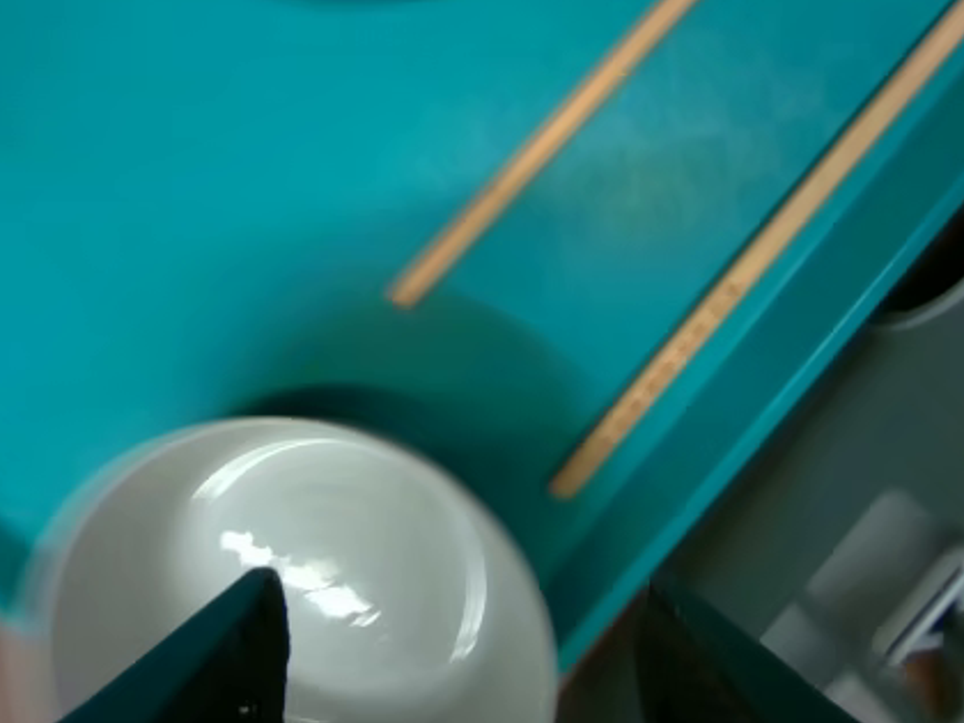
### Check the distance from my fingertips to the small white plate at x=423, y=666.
12.8 cm in a straight line.

